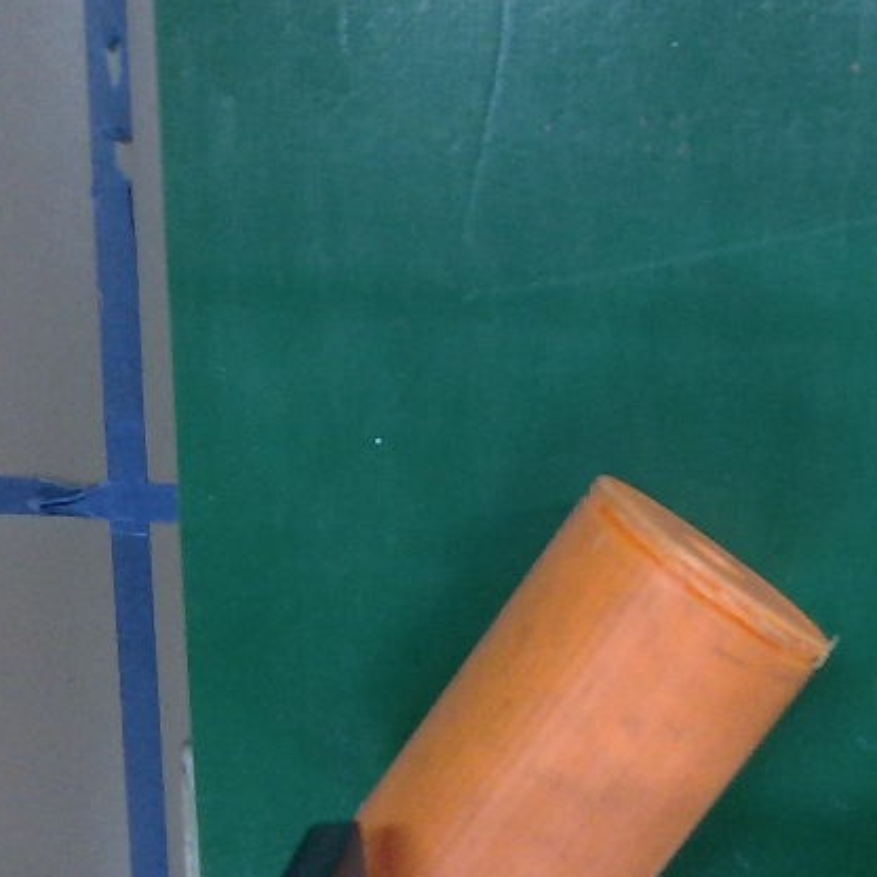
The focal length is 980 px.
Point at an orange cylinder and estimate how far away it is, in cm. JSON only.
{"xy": [644, 660], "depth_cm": 13.6}
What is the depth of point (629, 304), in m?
0.169
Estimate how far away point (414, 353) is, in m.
0.171
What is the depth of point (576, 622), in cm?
14.0
